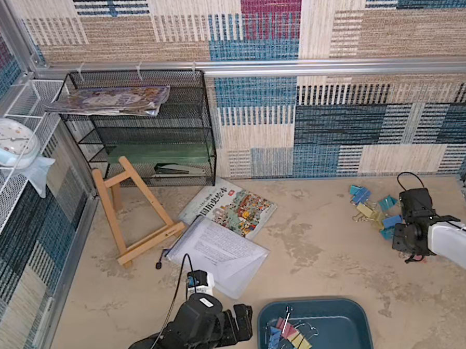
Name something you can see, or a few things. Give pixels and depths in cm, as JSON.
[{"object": "yellow binder clip pile", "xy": [364, 213], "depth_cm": 113.3}, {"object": "black wire shelf rack", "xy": [178, 139], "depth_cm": 113.9}, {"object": "teal binder clip pile", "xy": [388, 201], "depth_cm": 110.6}, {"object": "magazine on shelf top", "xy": [147, 100], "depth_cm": 88.3}, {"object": "wooden easel stand", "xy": [172, 229], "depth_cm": 105.0}, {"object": "colourful picture book", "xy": [244, 211], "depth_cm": 113.9}]
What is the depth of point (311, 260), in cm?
104.3
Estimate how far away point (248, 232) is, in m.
1.098
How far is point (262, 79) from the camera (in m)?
1.004
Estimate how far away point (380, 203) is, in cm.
115.3
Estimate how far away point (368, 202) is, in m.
1.162
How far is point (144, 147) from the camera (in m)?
1.120
